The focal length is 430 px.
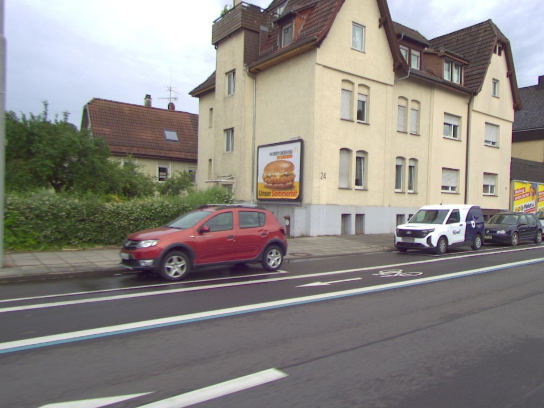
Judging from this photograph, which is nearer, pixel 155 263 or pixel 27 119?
pixel 155 263

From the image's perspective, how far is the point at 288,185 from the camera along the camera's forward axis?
797 inches

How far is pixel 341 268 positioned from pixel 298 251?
3672 millimetres

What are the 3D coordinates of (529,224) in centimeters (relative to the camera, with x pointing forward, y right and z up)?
(1864, 1162, -89)

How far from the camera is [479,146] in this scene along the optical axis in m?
26.5

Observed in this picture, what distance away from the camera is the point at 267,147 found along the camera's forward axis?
2185 cm

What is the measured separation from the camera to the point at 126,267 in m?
9.25

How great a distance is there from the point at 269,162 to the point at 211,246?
12.4 metres

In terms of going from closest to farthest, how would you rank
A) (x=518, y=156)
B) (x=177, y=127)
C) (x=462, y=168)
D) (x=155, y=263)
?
1. (x=155, y=263)
2. (x=462, y=168)
3. (x=518, y=156)
4. (x=177, y=127)

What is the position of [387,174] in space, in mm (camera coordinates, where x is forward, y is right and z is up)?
(21788, 5967, 1464)

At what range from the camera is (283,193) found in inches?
812

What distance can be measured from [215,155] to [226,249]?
1605 centimetres

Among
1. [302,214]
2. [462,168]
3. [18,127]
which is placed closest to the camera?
[18,127]

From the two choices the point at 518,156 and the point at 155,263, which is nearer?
the point at 155,263

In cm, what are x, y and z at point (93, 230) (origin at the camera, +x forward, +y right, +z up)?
(1361, -549, -78)

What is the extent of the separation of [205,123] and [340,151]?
37.7 ft

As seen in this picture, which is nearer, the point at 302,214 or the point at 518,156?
the point at 302,214

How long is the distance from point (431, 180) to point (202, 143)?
14.7 m

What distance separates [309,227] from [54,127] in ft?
34.9

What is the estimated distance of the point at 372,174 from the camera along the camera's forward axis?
69.6 ft

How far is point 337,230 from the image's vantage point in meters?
19.8

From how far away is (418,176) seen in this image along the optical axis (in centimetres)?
2373

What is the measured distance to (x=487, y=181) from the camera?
27480 mm
